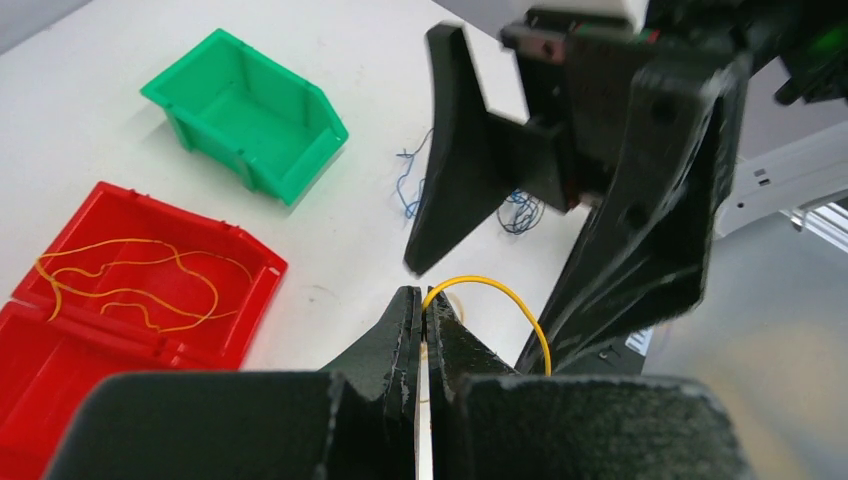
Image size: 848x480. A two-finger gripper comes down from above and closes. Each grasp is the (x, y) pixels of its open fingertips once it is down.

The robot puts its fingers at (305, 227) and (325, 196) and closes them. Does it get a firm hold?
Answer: No

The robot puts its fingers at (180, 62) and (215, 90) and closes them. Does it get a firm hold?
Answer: Yes

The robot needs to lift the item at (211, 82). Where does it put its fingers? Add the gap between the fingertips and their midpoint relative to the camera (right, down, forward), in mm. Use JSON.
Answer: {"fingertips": [[201, 164], [231, 132]], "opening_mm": 50, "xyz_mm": [-224, -107, 458]}

